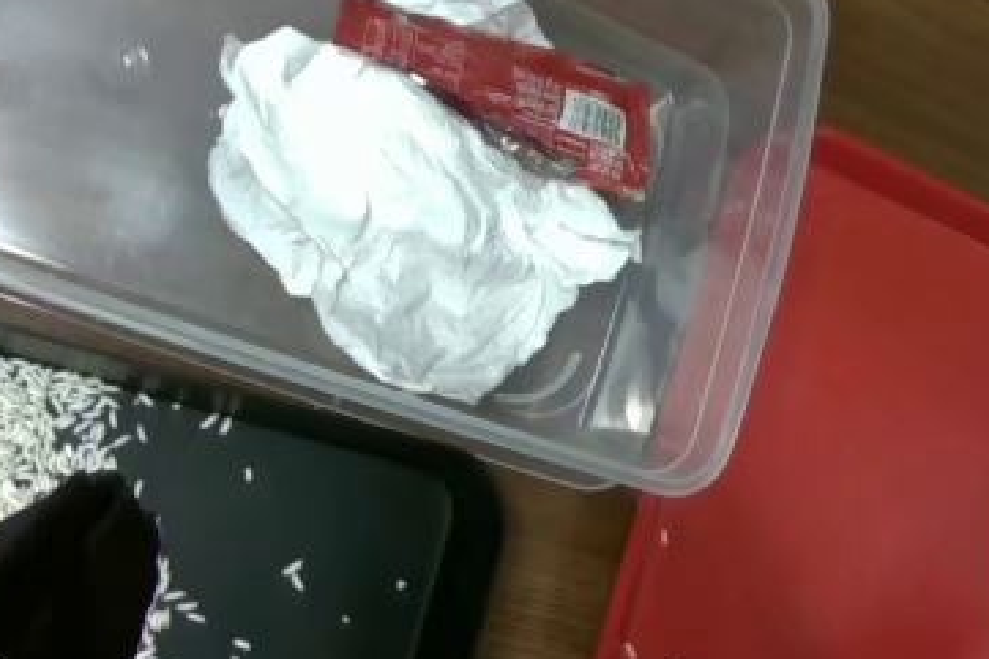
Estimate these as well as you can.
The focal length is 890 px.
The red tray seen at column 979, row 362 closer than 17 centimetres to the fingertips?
no
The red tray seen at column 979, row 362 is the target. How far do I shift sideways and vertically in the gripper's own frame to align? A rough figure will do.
right by 19 centimetres, then down by 18 centimetres
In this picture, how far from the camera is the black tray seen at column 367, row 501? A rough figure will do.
32 centimetres
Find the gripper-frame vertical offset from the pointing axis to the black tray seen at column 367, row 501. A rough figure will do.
down by 16 centimetres
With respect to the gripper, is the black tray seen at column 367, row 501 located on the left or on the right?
left
